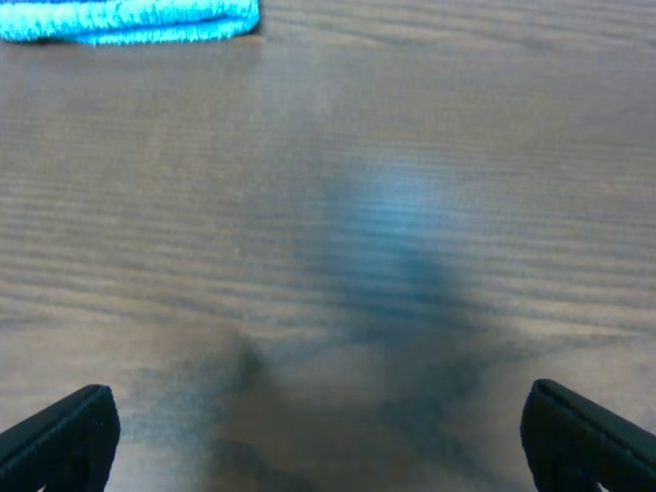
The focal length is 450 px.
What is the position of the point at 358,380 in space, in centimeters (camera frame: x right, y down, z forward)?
(1.2, 5.3, 17.5)

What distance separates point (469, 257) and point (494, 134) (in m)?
0.078

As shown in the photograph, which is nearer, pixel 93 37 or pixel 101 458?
pixel 101 458

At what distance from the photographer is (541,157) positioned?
232mm

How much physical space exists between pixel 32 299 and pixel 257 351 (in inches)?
3.97

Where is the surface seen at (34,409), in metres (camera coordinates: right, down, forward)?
(-0.112, 0.062, 0.164)

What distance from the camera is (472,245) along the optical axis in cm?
20.6

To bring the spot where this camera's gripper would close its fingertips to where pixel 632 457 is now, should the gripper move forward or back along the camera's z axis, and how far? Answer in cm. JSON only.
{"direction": "back", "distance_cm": 3.2}

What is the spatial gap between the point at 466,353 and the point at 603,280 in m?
0.074

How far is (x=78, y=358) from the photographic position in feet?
0.570

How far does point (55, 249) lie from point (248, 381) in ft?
0.357

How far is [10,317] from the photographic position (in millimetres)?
180

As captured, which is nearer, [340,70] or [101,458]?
[101,458]

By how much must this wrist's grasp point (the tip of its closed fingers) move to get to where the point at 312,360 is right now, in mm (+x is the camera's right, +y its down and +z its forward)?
(-2, 12, 83)

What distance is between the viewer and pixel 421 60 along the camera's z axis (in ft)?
0.869

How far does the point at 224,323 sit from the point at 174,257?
4.0 centimetres

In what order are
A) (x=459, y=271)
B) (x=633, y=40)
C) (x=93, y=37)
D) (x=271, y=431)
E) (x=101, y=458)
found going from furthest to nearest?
(x=633, y=40) > (x=93, y=37) > (x=459, y=271) > (x=271, y=431) > (x=101, y=458)

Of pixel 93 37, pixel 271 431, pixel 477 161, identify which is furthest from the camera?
pixel 93 37

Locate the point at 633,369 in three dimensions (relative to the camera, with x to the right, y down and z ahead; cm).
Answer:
(12.3, 5.0, 18.1)

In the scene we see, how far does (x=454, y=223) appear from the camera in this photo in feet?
0.692

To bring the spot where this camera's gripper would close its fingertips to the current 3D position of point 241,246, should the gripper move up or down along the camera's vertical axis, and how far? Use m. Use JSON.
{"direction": "up", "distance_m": 0.034}

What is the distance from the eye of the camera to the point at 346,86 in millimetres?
252

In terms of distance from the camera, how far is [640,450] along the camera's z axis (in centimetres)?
6.5

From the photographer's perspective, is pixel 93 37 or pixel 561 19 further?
pixel 561 19

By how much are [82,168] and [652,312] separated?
27.2 cm

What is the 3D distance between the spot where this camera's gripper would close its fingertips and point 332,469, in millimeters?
80

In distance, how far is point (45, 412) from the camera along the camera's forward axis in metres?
0.077
